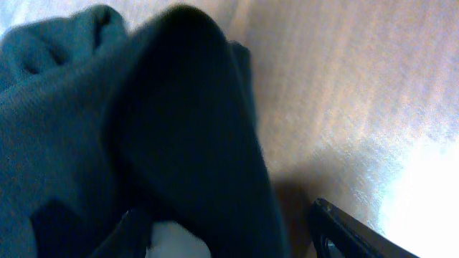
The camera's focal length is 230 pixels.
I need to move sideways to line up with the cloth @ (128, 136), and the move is 4.3 cm left.
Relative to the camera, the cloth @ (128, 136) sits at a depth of 10.0 cm.
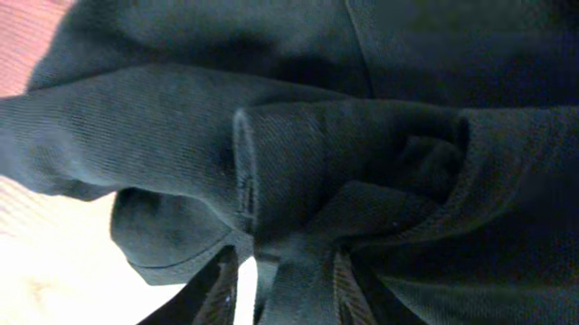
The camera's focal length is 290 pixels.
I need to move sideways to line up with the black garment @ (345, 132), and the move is 1.6 cm right.
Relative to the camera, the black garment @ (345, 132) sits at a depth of 7.9 cm.
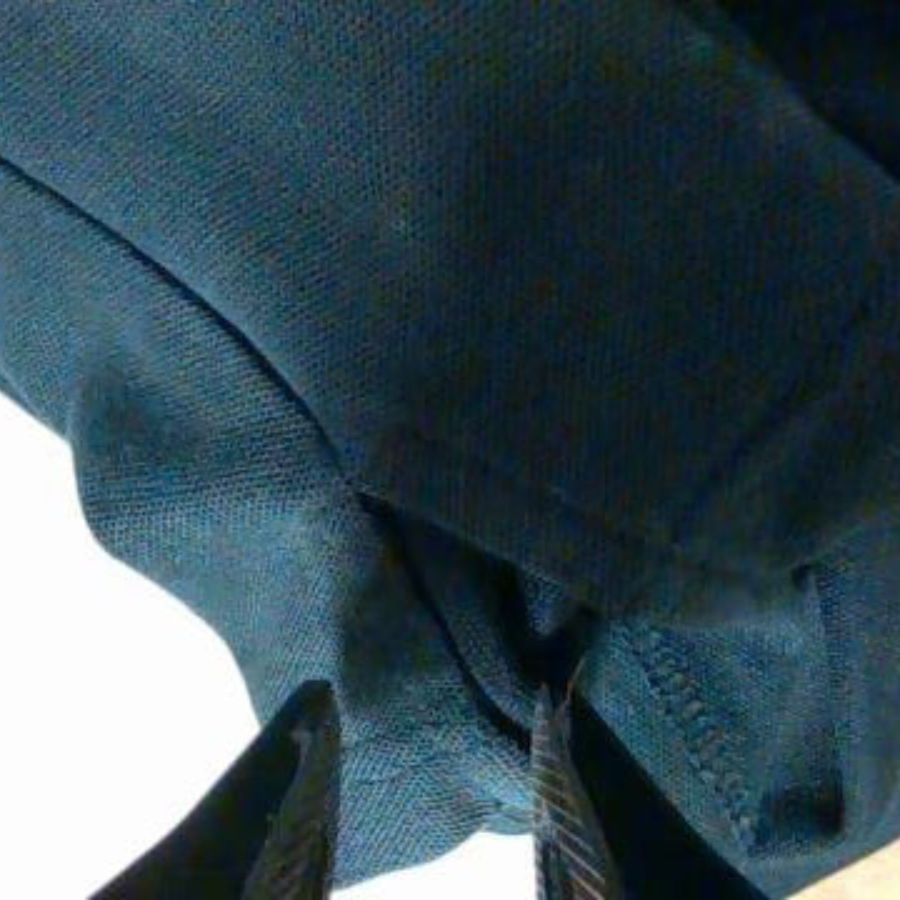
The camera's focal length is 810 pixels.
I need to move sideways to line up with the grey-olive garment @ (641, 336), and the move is 2.6 cm right.
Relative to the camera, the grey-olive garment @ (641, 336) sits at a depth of 10.5 cm.
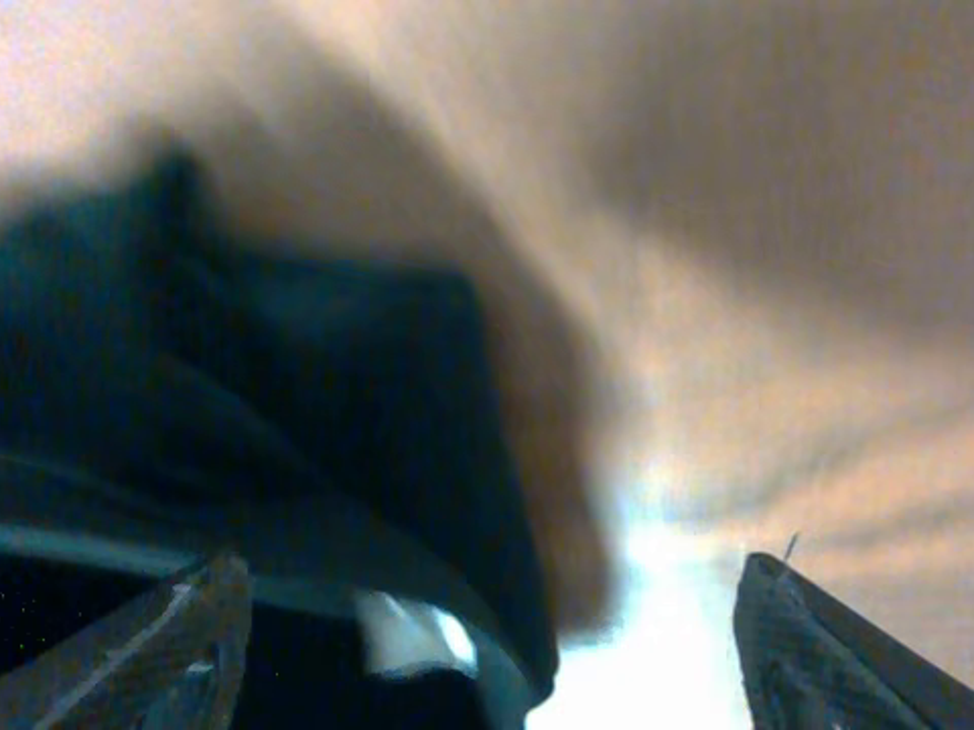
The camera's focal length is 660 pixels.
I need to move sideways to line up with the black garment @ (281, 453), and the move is 7.1 cm left.
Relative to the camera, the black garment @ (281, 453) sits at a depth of 21.9 cm.
